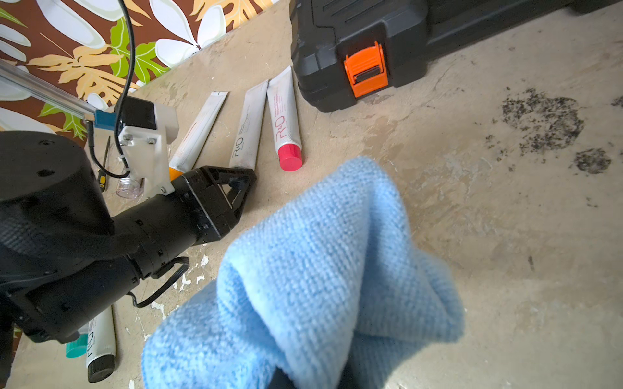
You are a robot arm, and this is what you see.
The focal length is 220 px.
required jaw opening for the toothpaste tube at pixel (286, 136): 0.034 m.
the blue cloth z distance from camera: 0.064 m.
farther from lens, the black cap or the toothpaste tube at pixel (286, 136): The black cap.
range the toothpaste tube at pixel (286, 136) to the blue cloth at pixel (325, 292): 0.221 m.
